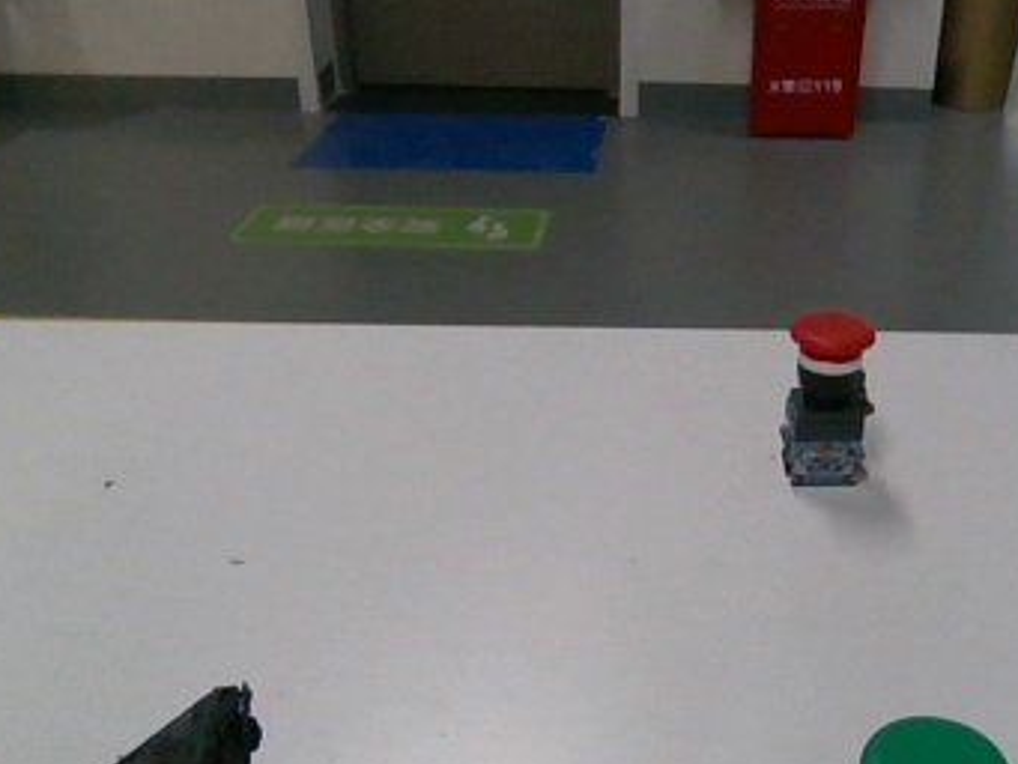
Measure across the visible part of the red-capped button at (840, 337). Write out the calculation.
Real size ≈ 3.7 cm
Edges: (792, 337), (876, 337)
Size in pixels = 876 - 792 = 84 px
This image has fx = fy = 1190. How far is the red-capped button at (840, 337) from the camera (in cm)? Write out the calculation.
Depth = focal length · real size / size in pixels = 1190 · 3.7 / 84 = 52.4 cm
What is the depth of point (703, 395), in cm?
63.1
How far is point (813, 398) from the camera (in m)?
0.535
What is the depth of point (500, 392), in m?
0.637
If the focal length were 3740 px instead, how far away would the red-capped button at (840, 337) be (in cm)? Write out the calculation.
Depth = focal length · real size / size in pixels = 3740 · 3.7 / 84 = 164.7 cm
